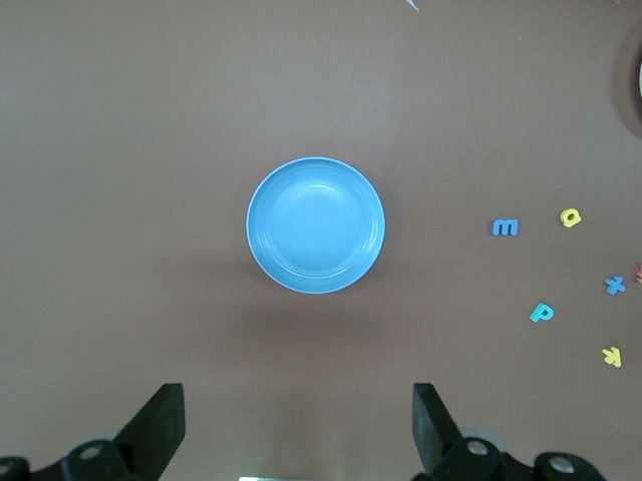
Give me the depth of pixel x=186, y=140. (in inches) Roughly 21.7 in.
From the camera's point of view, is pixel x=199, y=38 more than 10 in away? Yes
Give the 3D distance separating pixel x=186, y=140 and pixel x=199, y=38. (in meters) I'd say 0.138 m.
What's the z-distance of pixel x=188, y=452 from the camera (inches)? I'd estimate 25.3 in.
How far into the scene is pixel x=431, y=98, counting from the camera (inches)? Approximately 21.5 in.
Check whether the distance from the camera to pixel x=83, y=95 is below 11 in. No
